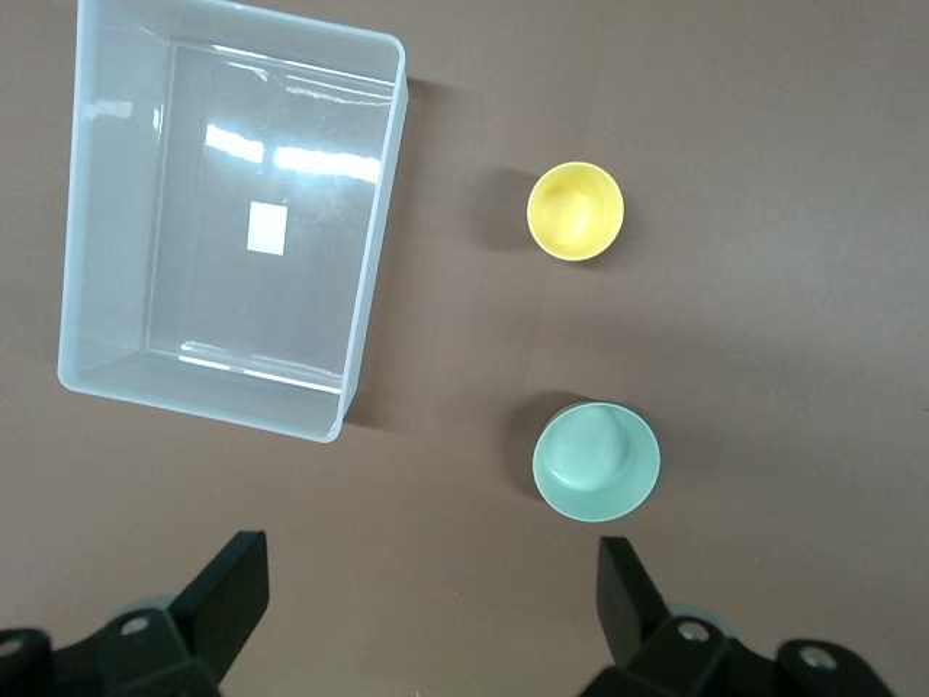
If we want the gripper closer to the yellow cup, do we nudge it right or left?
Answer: right
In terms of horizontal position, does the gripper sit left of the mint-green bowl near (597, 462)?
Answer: yes
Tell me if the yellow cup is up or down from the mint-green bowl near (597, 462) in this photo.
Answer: up
